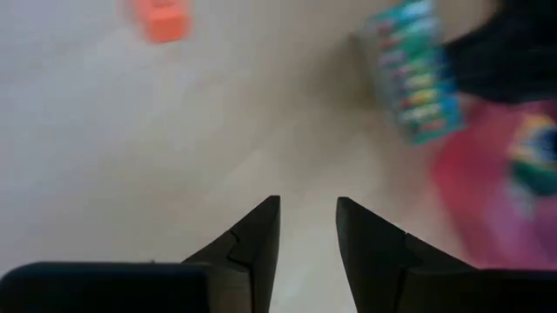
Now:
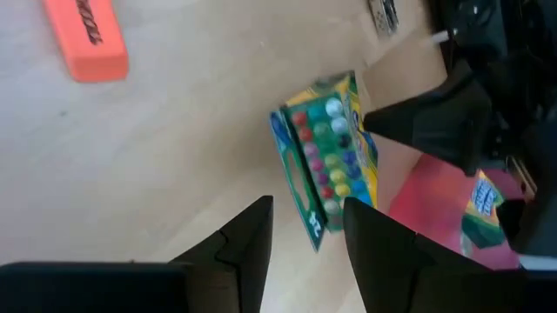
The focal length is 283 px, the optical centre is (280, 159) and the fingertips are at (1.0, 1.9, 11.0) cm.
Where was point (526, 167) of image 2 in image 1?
out of view
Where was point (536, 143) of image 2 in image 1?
out of view
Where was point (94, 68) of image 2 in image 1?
[161, 27]
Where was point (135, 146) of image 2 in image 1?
[197, 93]
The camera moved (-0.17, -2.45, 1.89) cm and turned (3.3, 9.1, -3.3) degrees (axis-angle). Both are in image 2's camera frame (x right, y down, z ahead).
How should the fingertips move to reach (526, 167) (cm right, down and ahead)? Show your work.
In image 1: out of view, so can't triangulate
Depth by eye ~ 14.5 cm
Right of the camera ~ 12.8 cm
Down from the camera ~ 0.4 cm
Offset = (right, down, depth) - fingertips = (12.8, 0.4, 14.5) - (1.0, 1.9, 11.0) = (11.8, -1.5, 3.5) cm
Would closing now pinch that exact spot? no
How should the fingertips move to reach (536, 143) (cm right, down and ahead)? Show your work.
In image 1: out of view, so can't triangulate
Depth by eye ~ 15.0 cm
Right of the camera ~ 13.8 cm
Down from the camera ~ -0.9 cm
Offset = (right, down, depth) - fingertips = (13.8, -0.9, 15.0) - (1.0, 1.9, 11.0) = (12.8, -2.8, 4.0) cm
Would closing now pinch that exact spot? no
